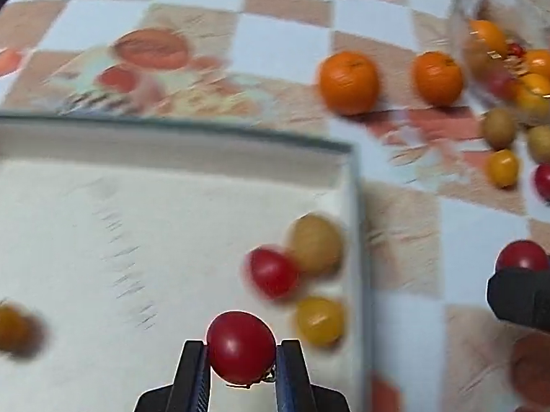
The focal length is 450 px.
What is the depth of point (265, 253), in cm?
18.5
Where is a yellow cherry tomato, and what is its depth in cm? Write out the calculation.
Position in the image: (320, 320)
Edge pixels: (295, 321), (344, 321)
Span in pixels = 344 − 295 = 49 px
True span ≈ 2.0 cm
Distance from the camera = focal length × true span / span in pixels = 450 × 2.0 / 49 = 18.4 cm
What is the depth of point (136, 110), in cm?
24.3
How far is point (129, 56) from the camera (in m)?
0.262
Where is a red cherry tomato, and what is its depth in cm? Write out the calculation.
Position in the image: (240, 343)
Edge pixels: (240, 311), (240, 385)
Span in pixels = 385 − 311 = 74 px
True span ≈ 2.0 cm
Distance from the camera = focal length × true span / span in pixels = 450 × 2.0 / 74 = 12.2 cm
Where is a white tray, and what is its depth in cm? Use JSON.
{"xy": [124, 230], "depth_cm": 20.4}
